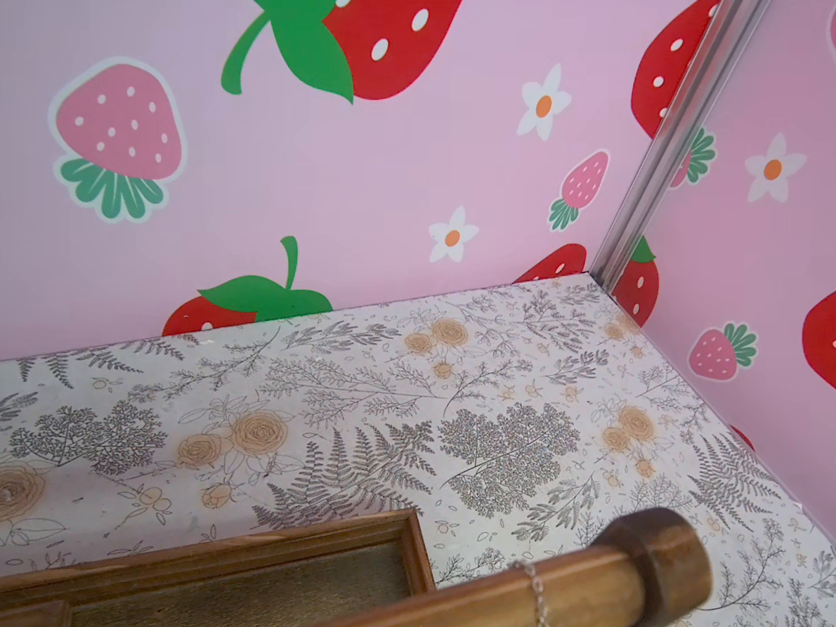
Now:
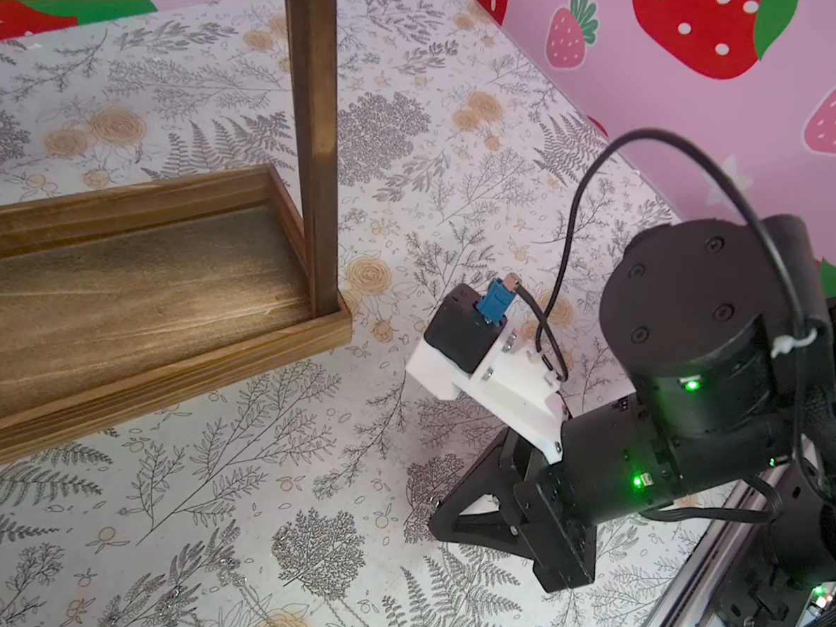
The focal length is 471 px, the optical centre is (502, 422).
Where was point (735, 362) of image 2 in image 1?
moved
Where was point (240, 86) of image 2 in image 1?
[392, 390]
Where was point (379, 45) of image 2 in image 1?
[533, 352]
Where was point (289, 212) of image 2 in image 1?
[421, 577]
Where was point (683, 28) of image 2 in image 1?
out of view
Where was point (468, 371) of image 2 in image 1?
out of view
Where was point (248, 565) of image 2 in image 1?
out of view
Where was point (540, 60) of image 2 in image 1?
[686, 370]
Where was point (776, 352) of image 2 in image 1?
out of view
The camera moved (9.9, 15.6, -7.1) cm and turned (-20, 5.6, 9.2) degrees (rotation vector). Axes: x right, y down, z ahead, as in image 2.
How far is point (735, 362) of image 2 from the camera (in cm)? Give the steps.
Match in image 1: it moved, so can't triangulate
Depth by eye: about 15.5 cm
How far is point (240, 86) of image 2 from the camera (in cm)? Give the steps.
Match in image 1: (392, 390)
Lens distortion: small, but non-square pixels can throw off triangulation
Depth by eye: about 46.0 cm
